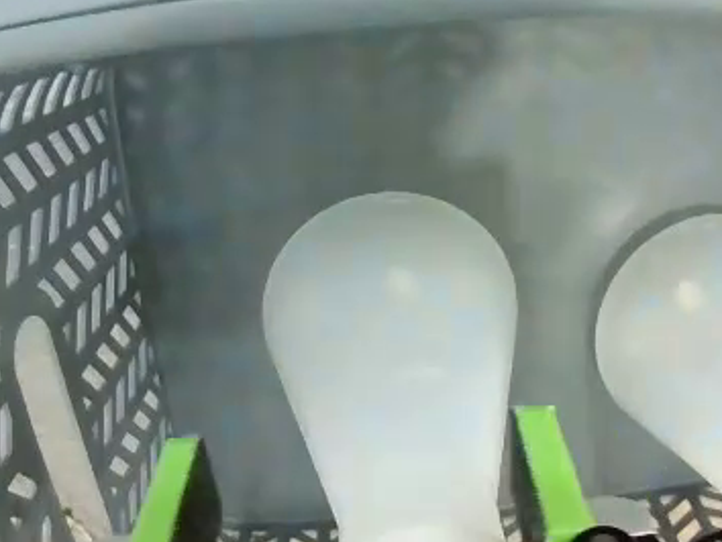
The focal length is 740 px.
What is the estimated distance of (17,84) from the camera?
15.9 cm

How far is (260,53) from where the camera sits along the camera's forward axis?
21.9 centimetres

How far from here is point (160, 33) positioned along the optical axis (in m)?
0.10

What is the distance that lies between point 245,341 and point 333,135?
80mm

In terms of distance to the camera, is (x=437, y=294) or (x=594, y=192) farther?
(x=594, y=192)

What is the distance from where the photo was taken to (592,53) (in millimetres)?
220

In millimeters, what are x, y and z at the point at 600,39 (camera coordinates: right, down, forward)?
(77, -72, 218)

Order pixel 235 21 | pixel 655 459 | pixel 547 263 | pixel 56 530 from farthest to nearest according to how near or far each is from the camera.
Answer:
pixel 655 459 → pixel 547 263 → pixel 56 530 → pixel 235 21

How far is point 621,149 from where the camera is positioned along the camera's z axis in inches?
9.19

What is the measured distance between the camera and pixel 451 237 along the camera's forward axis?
0.23m

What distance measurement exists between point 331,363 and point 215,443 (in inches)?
4.28

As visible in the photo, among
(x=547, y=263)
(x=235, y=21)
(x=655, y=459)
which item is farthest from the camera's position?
(x=655, y=459)

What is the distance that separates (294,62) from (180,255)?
76 millimetres

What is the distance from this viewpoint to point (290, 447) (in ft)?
0.92

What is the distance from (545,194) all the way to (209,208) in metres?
0.11

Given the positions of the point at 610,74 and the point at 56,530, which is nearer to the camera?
the point at 56,530

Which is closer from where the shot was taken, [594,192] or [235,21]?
[235,21]

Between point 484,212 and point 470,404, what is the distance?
85 millimetres

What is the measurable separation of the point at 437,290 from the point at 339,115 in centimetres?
6.5

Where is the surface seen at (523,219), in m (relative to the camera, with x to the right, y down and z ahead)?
(0.054, -0.017, 0.243)

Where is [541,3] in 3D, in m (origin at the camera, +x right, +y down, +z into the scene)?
(0.026, -0.038, 0.099)

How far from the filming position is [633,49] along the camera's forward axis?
219 mm

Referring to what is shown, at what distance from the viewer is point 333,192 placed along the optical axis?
0.24 metres
